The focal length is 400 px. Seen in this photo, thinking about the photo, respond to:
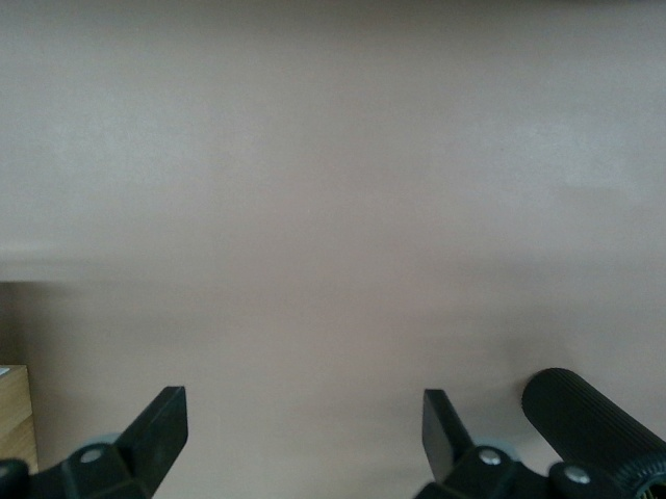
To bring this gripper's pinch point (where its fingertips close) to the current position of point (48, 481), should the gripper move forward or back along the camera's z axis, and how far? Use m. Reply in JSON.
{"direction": "back", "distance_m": 0.062}

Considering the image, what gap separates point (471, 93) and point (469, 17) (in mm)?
91

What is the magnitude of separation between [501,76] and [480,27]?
0.215ft

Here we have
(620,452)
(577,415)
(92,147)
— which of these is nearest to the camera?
(620,452)

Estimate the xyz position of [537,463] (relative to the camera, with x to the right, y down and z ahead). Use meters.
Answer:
(0.303, 0.319, 0.599)

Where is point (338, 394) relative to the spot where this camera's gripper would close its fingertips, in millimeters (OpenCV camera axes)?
(15, 146, 413)

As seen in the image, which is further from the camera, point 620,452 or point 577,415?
point 577,415

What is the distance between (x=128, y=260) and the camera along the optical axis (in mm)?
541

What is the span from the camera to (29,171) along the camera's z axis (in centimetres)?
52.0

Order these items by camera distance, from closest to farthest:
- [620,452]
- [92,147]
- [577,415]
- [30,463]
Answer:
[620,452] → [577,415] → [92,147] → [30,463]

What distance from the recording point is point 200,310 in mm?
553

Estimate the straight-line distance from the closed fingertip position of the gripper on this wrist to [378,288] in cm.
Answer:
39.5

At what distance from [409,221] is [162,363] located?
0.396 metres

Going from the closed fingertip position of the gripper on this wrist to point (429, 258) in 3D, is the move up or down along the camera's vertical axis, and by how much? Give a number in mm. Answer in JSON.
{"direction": "up", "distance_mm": 50}

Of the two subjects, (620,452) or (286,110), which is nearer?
(620,452)

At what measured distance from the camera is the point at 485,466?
0.328 ft

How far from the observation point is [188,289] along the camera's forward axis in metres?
0.548

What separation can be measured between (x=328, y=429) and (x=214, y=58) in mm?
529

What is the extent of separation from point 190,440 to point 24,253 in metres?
0.347

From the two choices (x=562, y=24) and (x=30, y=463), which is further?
(x=30, y=463)

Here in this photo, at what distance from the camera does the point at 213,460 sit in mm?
589

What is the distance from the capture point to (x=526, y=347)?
22.44 inches

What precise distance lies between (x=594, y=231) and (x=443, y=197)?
0.215 metres

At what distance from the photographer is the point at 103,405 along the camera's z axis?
1.881 ft

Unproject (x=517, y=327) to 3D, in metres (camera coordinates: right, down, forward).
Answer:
(0.257, 0.109, 0.565)

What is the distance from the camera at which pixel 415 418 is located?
0.584 metres

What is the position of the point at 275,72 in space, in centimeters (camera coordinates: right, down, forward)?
(-7.6, -22.6, 50.6)
